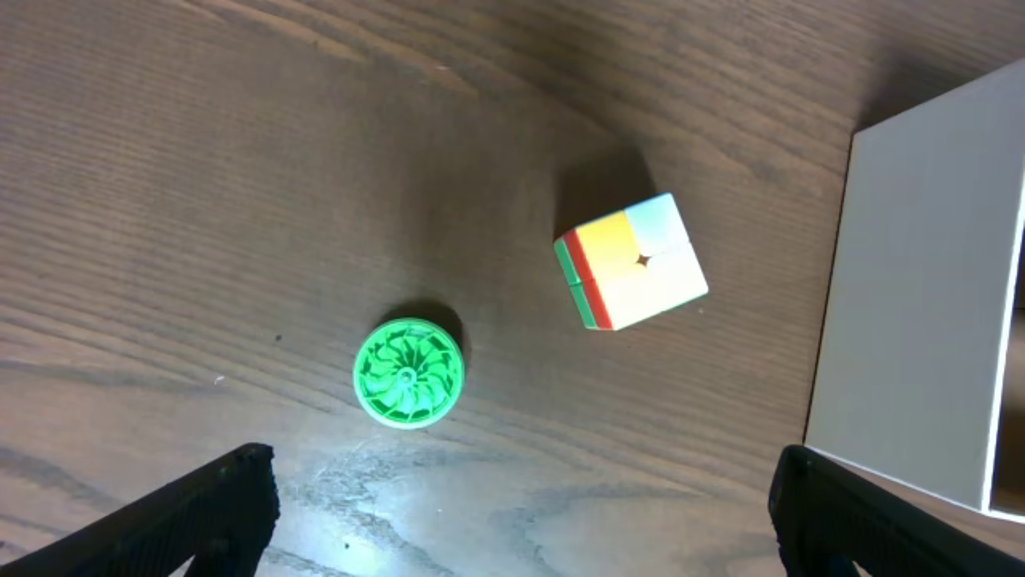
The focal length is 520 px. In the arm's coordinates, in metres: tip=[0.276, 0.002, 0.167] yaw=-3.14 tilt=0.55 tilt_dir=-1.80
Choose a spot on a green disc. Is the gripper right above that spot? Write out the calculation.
Green disc: at (409, 372)
Where the gripper would land: (465, 380)
Offset right in the picture ≈ -0.028 m
Offset up in the picture ≈ 0.006 m
Picture right, in the arm's axes = (cos(yaw), sin(yaw)) = (cos(-3.14), sin(-3.14)) = (-1.000, -0.002)
Picture up, in the arm's axes = (-sin(yaw), cos(yaw)) = (0.002, -1.000)
Move = offset right · picture right + offset up · picture up = -0.028 · (-1.000, -0.002) + 0.006 · (0.002, -1.000) = (0.028, -0.006) m
New position = tip + move = (0.276, 0.002) + (0.028, -0.006) = (0.304, -0.004) m
Distance to move = √(0.028² + (-0.006)²) = 0.029 m
Lined up (within 0.02 m)? 0.029 ≥ 0.02, so no
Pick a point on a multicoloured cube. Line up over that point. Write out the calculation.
Multicoloured cube: at (633, 260)
Where the gripper would land: (465, 380)
Offset right in the picture ≈ 0.071 m
Offset up in the picture ≈ 0.058 m
Picture right, in the arm's axes = (cos(yaw), sin(yaw)) = (cos(-3.14), sin(-3.14)) = (-1.000, -0.002)
Picture up, in the arm's axes = (-sin(yaw), cos(yaw)) = (0.002, -1.000)
Move = offset right · picture right + offset up · picture up = 0.071 · (-1.000, -0.002) + 0.058 · (0.002, -1.000) = (-0.071, -0.058) m
New position = tip + move = (0.276, 0.002) + (-0.071, -0.058) = (0.205, -0.056) m
Distance to move = √((-0.071)² + (-0.058)²) = 0.092 m
Lined up before the move (within 0.02 m)? 0.092 ≥ 0.02, so no
